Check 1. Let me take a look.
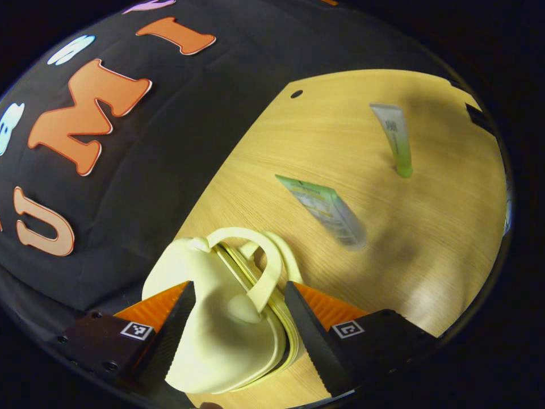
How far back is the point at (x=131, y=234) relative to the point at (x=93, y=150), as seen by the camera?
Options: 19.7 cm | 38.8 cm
19.7 cm
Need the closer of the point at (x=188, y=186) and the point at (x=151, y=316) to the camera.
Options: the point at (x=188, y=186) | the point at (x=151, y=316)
the point at (x=151, y=316)
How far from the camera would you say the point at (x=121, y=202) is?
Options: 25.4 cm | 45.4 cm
45.4 cm
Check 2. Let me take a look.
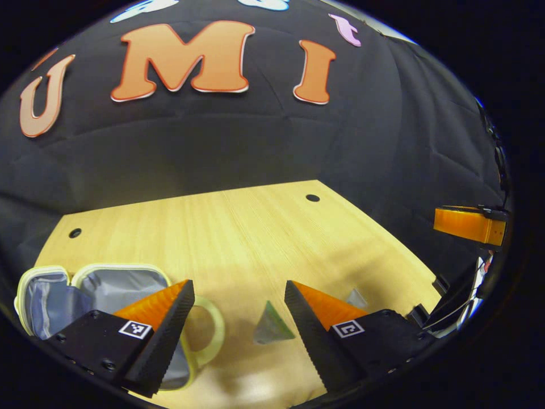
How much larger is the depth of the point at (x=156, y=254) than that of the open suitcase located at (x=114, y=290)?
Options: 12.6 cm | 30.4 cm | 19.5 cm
12.6 cm
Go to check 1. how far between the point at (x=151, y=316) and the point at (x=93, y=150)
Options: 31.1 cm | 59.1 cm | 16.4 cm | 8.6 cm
59.1 cm
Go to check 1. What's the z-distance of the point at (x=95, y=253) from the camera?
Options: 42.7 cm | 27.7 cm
42.7 cm
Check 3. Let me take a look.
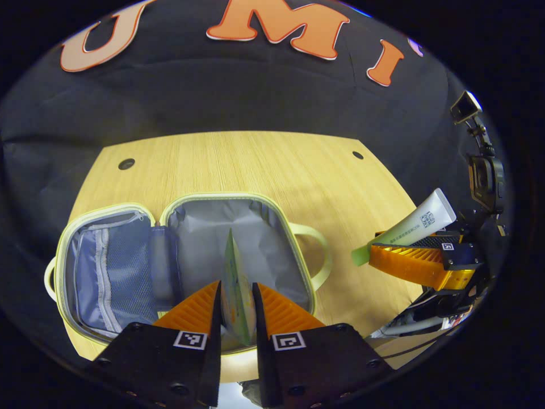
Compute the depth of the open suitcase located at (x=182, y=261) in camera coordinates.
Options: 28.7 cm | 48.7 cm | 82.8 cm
28.7 cm
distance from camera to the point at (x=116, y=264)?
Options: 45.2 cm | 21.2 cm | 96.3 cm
21.2 cm
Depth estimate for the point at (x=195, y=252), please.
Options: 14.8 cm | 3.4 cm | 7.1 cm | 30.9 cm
30.9 cm
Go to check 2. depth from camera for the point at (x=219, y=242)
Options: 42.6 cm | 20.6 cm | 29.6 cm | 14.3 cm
42.6 cm
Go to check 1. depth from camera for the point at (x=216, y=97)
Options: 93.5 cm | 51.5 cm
51.5 cm
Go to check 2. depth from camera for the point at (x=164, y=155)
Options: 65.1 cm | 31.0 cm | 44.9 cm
44.9 cm
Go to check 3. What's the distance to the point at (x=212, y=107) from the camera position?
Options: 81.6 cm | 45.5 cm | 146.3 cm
45.5 cm
